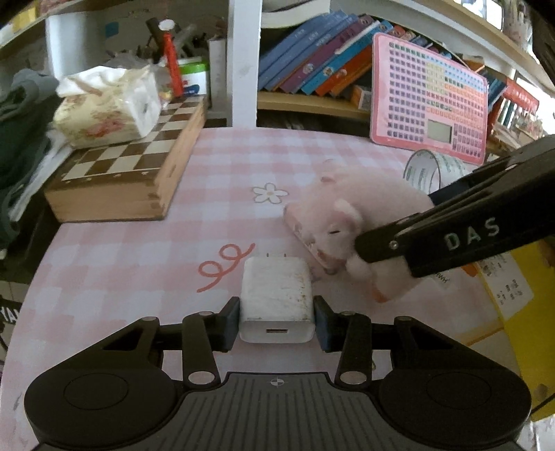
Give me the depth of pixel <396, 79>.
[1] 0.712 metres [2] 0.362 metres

2

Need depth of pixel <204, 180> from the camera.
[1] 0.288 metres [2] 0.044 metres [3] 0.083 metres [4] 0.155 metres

1

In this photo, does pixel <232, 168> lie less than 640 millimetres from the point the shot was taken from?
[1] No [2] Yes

2

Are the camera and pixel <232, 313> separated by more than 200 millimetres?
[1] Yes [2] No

2

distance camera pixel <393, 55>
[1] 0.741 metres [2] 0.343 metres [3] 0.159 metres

2

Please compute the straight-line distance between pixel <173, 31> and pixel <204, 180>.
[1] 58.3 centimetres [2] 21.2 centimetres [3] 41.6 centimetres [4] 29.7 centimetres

3

